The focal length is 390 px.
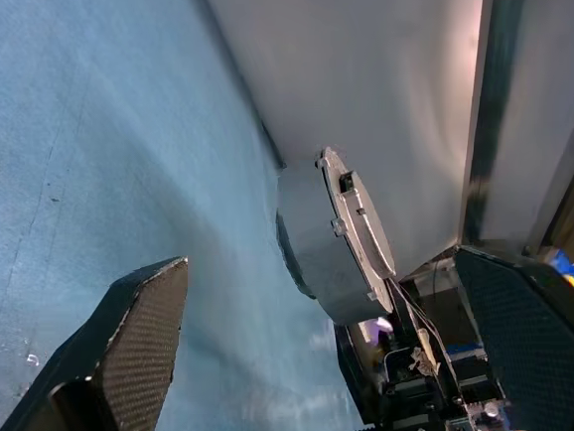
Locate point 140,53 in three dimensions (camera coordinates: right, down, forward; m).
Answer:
(-0.093, -0.104, 0.245)

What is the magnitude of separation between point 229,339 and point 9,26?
0.204 metres

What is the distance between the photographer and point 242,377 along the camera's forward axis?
0.259m

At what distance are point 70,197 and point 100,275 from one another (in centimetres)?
3.2

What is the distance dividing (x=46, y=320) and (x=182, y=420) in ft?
0.283

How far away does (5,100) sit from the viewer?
12.6 cm

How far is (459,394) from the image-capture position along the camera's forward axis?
0.184 m

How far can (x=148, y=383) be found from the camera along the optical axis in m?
0.075

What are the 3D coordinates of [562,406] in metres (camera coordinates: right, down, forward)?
(0.047, 0.033, 0.067)

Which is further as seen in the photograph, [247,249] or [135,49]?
[247,249]

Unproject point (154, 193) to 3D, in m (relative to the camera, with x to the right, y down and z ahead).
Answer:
(-0.073, -0.012, 0.214)

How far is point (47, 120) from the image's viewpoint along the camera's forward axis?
14.2cm

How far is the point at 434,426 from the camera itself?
0.175 m

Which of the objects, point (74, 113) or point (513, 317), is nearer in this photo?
point (513, 317)

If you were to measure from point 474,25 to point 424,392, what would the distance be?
0.508 metres

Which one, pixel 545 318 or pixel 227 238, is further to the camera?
pixel 227 238

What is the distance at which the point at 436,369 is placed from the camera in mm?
186

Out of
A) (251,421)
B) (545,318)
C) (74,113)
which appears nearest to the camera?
(545,318)

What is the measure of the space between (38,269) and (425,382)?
169 mm

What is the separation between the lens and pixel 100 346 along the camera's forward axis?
64 mm

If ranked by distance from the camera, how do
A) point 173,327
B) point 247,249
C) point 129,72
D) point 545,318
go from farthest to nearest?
point 247,249 > point 129,72 > point 173,327 > point 545,318

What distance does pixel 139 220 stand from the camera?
0.621 feet

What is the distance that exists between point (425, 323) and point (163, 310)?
152 millimetres
